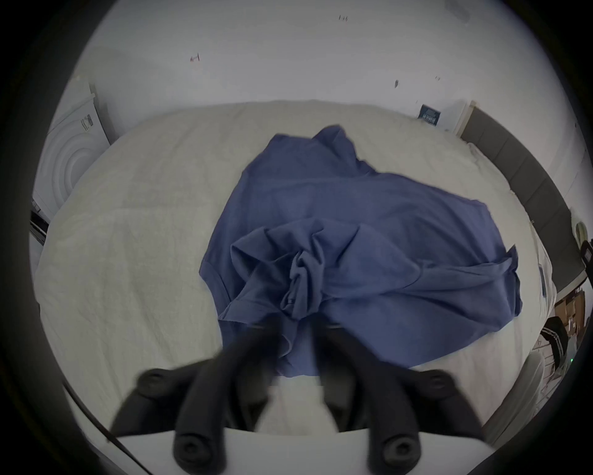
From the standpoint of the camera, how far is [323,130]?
313 millimetres

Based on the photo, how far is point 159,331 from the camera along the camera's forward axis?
0.133 metres

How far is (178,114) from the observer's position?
0.515 metres

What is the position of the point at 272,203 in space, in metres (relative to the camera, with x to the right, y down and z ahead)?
(-0.032, -0.046, 0.226)

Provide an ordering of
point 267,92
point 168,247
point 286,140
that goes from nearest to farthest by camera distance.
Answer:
point 168,247 < point 286,140 < point 267,92

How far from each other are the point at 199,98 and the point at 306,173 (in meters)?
0.811

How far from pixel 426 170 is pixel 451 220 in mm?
174

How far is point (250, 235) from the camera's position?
0.151 m

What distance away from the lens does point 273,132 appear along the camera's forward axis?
0.370 metres

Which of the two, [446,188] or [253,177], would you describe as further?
[446,188]

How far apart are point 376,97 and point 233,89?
0.712 metres

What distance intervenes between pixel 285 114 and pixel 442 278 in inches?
22.54

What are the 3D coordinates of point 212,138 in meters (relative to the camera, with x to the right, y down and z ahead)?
(-0.204, -0.240, 0.348)

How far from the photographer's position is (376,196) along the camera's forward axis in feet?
0.831

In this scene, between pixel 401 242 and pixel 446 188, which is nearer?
pixel 401 242

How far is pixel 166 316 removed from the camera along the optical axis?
14.4 centimetres

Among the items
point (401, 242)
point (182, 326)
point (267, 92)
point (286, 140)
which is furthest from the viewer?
point (267, 92)

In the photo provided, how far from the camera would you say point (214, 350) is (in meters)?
0.135

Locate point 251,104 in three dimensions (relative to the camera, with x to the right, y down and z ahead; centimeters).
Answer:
(-17.8, -52.1, 54.2)

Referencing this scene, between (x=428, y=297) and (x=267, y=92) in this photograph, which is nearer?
(x=428, y=297)

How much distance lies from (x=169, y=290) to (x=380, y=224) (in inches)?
11.05

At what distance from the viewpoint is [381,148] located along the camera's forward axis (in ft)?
1.211
